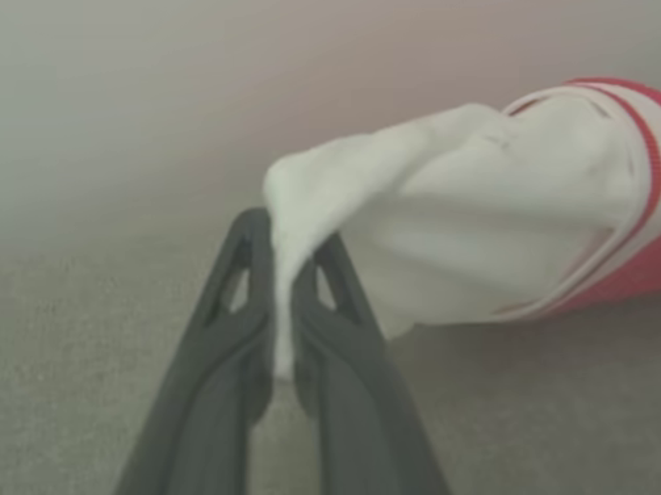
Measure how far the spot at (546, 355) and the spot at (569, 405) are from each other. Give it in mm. 21 millimeters
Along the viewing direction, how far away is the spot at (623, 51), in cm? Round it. 49 centimeters
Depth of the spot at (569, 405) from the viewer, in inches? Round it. 9 inches
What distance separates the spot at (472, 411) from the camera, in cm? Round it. 22 centimeters
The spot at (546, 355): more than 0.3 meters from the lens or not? no
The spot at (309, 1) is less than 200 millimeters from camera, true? no
